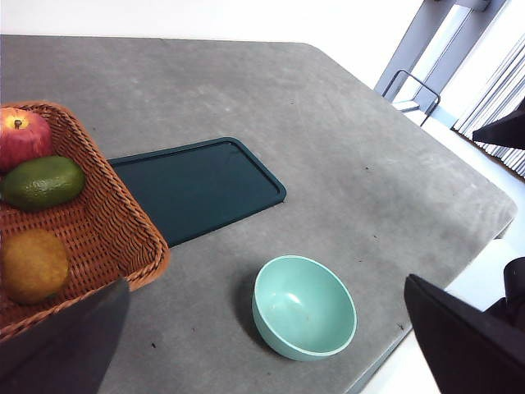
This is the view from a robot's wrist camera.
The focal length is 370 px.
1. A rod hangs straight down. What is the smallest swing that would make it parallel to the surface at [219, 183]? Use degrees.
89
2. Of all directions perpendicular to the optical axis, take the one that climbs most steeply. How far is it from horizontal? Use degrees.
50
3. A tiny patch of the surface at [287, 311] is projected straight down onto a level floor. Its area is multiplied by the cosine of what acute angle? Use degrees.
7
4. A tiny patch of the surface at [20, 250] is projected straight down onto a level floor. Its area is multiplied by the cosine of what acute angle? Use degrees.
22
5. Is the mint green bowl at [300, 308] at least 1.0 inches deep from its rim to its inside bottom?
yes
